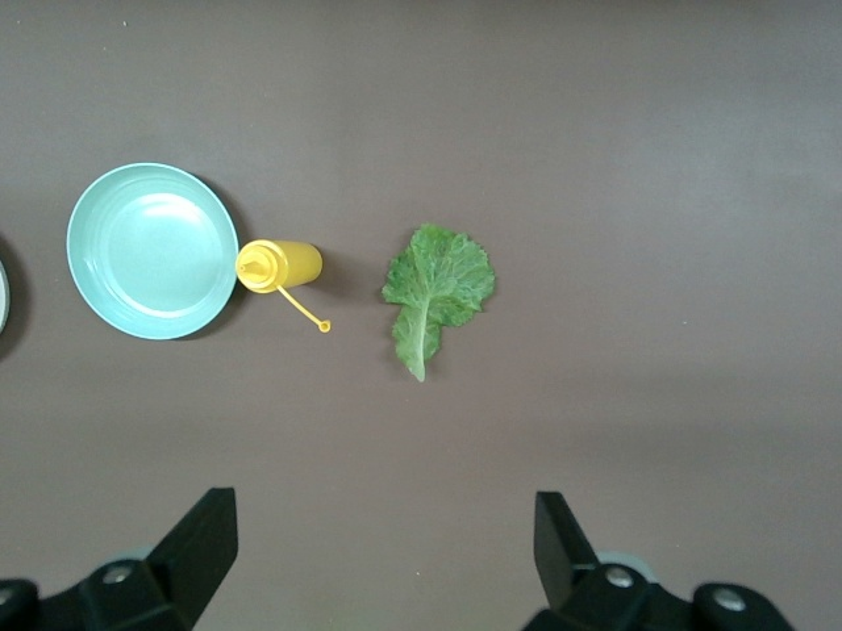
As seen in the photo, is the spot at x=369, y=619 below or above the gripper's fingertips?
Below.
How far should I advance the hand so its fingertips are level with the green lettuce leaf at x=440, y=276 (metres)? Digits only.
0.419
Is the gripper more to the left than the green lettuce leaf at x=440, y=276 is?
Yes.
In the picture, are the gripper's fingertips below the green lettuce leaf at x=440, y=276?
Yes.
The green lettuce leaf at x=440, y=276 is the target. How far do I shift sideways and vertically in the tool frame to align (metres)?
right by 0.033, up by 0.058
